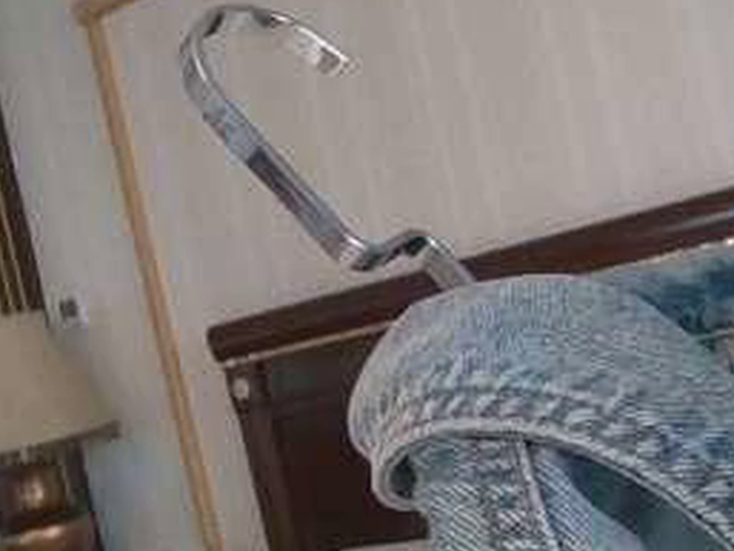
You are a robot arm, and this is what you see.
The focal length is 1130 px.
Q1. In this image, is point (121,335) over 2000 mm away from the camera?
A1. Yes

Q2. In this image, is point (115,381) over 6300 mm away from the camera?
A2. No

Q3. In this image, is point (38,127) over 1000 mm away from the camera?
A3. Yes

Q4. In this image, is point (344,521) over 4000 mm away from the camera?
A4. No

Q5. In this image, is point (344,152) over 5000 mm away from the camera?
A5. No

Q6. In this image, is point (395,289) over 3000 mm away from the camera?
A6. No

